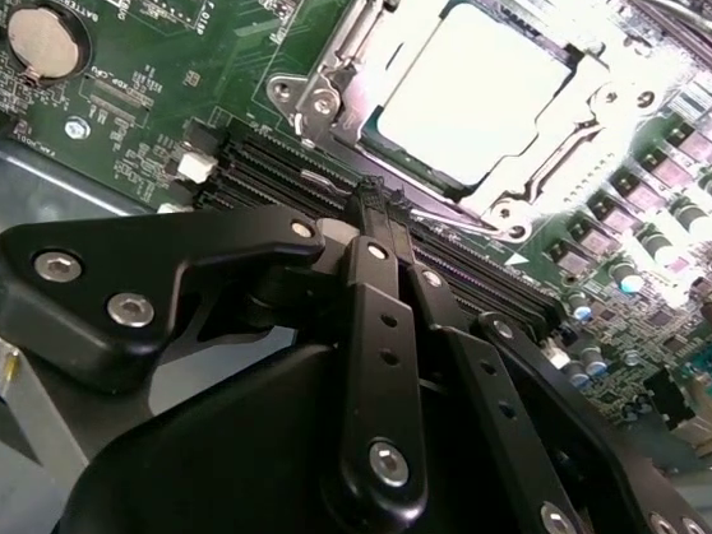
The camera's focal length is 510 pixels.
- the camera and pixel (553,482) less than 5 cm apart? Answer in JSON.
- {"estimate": false}
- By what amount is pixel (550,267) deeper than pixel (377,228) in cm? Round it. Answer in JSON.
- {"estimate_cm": 5}
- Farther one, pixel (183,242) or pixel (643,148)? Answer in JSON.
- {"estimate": "pixel (643,148)"}
